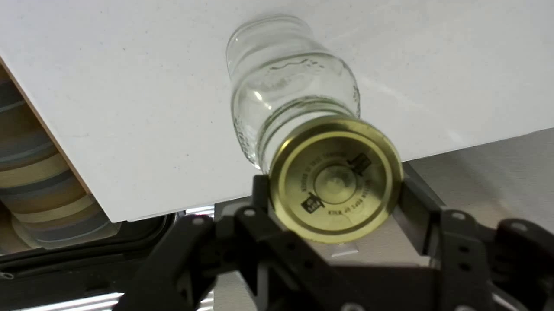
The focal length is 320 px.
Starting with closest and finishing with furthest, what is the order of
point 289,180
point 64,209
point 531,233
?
point 531,233, point 289,180, point 64,209

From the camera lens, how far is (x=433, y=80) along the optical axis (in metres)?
0.358

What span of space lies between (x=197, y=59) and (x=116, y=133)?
11.9 centimetres

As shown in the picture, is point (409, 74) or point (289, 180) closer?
point (289, 180)

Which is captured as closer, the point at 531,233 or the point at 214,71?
the point at 531,233

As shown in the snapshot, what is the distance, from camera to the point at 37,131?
0.372 meters

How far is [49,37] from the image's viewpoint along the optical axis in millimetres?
274

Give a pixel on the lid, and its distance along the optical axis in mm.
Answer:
(335, 216), 157 mm

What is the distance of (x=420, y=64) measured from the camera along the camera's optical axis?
1.129 feet

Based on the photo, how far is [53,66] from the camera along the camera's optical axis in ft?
0.942

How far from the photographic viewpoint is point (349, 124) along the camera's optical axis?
0.149 meters

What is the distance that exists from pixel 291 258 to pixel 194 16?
0.847 ft

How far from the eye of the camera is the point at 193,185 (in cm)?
39.0

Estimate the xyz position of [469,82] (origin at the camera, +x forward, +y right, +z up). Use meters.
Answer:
(0.367, 0.222, 0.087)

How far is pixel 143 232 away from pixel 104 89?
0.479m

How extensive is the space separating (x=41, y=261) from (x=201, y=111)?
610 mm

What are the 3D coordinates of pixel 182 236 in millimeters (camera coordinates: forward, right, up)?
(104, -31, -26)

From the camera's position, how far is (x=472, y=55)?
348mm
